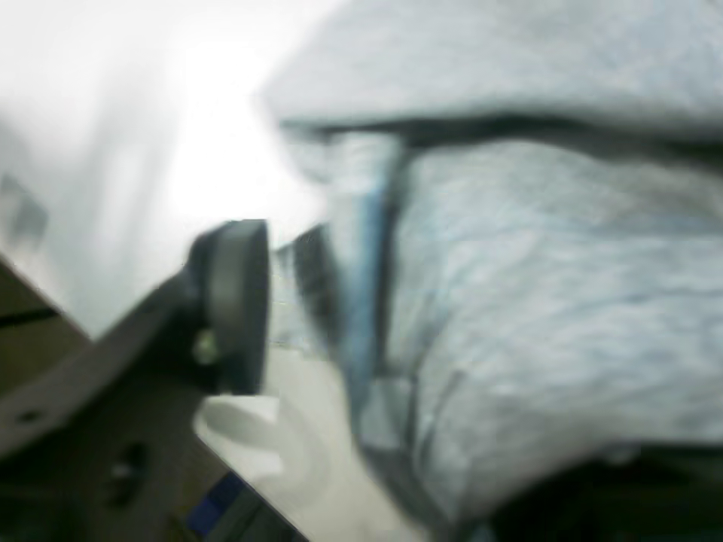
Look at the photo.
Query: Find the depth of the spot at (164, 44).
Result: approx. 19.5 centimetres
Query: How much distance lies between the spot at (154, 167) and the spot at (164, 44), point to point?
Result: approx. 5.8 centimetres
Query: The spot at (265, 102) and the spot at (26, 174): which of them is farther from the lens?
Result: the spot at (26, 174)
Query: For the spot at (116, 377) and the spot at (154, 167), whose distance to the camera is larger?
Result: the spot at (154, 167)
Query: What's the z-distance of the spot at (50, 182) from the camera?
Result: approx. 23.0 centimetres
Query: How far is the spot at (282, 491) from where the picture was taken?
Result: approx. 23.2 centimetres
